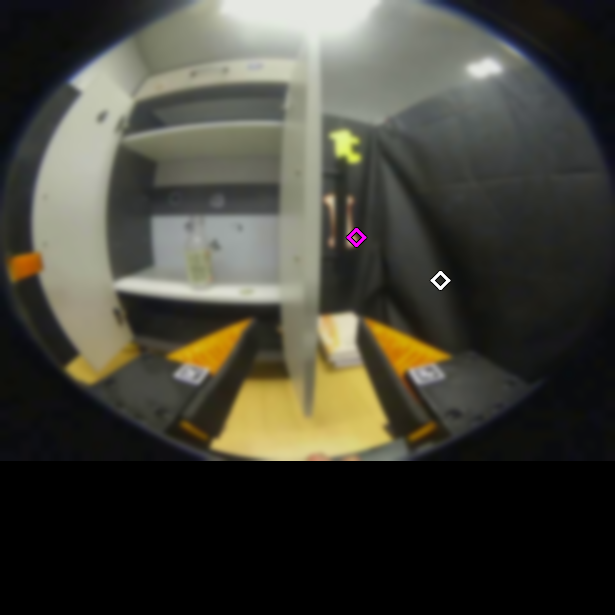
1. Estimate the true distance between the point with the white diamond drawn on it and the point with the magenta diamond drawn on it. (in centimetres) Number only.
51.2
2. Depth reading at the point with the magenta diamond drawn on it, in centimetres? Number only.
108.2
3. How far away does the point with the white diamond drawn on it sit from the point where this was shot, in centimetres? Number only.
74.8
